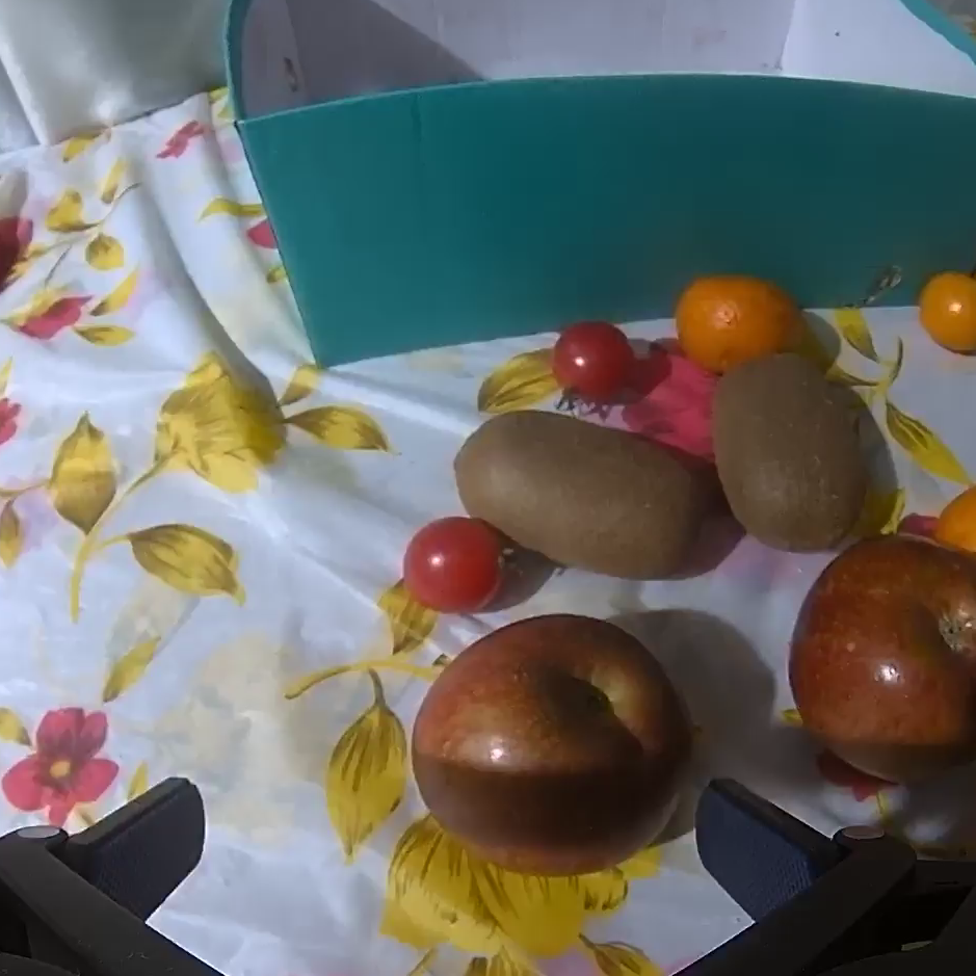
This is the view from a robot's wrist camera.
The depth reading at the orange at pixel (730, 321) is 0.23 m.
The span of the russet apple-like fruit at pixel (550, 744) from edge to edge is 0.06 m.
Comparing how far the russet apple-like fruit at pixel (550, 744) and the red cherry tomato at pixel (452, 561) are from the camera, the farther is the red cherry tomato.
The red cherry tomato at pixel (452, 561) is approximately 0.03 m in width.
